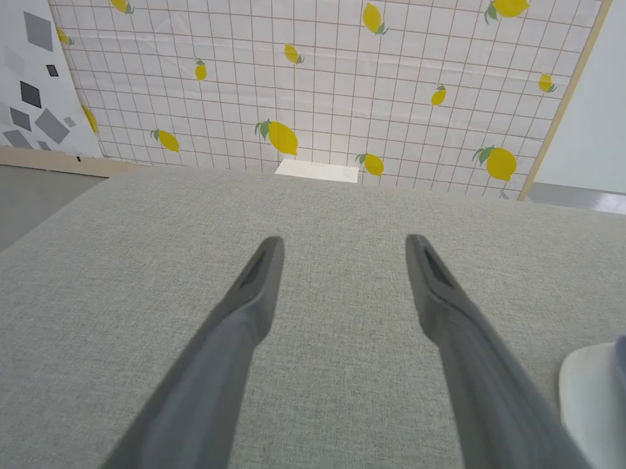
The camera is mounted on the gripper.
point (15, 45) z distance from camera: 84.1 centimetres
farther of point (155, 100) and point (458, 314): point (155, 100)
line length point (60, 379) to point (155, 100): 88.4 centimetres
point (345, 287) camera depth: 24.2 centimetres
